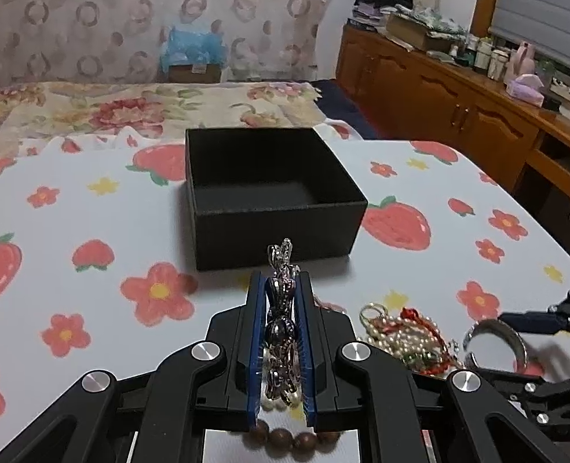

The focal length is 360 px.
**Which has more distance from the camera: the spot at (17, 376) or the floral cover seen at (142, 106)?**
the floral cover seen at (142, 106)

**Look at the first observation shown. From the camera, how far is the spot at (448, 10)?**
171 cm

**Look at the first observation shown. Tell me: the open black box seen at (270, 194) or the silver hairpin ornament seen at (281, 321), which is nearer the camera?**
the silver hairpin ornament

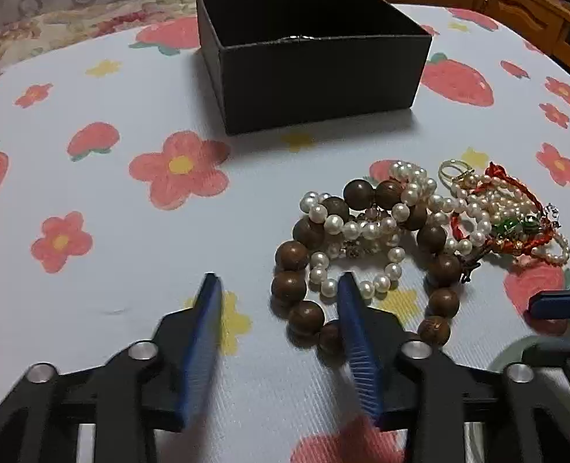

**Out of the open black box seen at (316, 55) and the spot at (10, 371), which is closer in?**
the spot at (10, 371)

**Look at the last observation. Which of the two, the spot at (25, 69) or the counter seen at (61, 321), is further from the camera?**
the spot at (25, 69)

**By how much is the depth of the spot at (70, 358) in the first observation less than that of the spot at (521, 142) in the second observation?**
3 cm

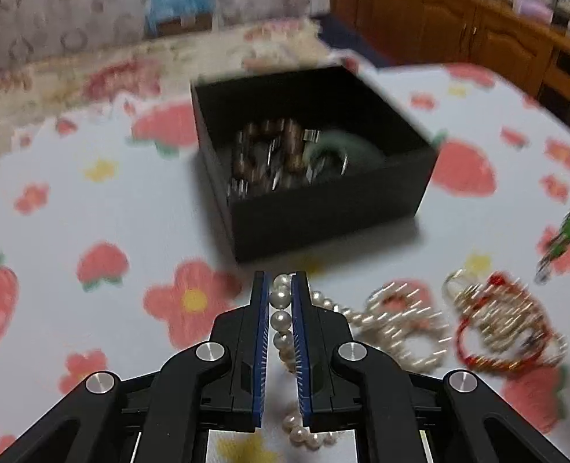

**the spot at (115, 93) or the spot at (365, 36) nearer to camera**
the spot at (115, 93)

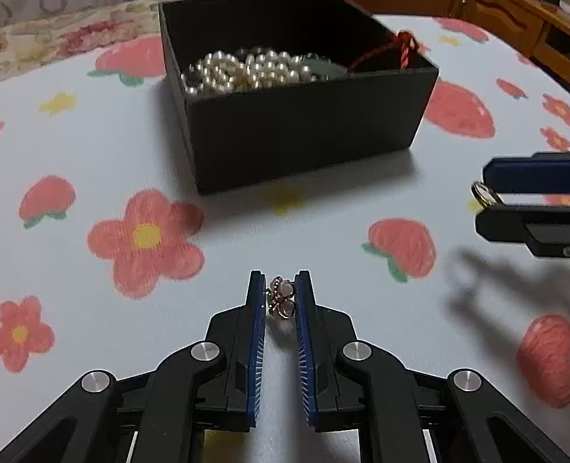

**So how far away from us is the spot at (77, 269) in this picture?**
14 cm

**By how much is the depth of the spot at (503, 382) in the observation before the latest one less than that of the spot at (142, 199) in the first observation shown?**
16 cm

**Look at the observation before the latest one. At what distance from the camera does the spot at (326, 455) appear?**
14 cm

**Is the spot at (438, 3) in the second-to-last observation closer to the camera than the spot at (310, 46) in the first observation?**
yes

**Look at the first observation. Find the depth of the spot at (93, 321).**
21 cm

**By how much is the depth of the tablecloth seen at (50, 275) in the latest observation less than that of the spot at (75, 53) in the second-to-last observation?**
143 cm

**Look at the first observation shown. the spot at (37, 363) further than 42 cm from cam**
no

